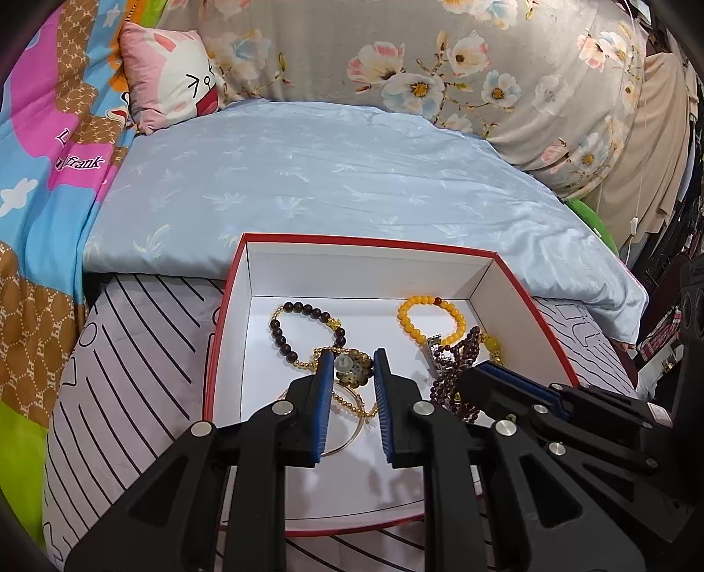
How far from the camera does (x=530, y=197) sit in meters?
0.622

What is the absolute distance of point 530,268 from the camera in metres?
0.298

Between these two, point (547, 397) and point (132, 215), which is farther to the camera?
point (132, 215)

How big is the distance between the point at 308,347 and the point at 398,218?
18.4 cm

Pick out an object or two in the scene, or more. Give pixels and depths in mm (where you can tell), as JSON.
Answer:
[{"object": "orange bead bracelet", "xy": [409, 328]}, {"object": "dark brown bead bracelet", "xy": [282, 339]}, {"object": "light blue quilt", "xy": [330, 176], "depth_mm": 355}, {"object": "red-rimmed white box", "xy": [374, 247], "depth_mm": 210}, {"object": "colourful blanket", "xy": [44, 176]}, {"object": "pink cartoon pillow", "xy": [172, 75]}]

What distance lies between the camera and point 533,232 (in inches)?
15.34

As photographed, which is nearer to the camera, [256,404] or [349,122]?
[256,404]

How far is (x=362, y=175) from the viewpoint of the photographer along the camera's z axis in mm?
382

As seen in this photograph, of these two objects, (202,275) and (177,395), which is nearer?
(177,395)

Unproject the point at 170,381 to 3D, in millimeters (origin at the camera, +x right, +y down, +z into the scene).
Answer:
(-129, 67, 151)

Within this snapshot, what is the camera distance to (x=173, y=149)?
36.0cm

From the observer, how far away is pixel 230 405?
0.426 ft

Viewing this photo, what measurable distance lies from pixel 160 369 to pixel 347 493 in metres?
0.153

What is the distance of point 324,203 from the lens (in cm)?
29.6

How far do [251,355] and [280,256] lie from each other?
0.254 ft

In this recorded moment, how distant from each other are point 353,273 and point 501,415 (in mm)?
158

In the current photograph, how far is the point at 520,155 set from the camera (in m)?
0.863

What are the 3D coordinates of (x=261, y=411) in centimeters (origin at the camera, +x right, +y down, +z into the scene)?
(-2.9, 4.0, 7.6)
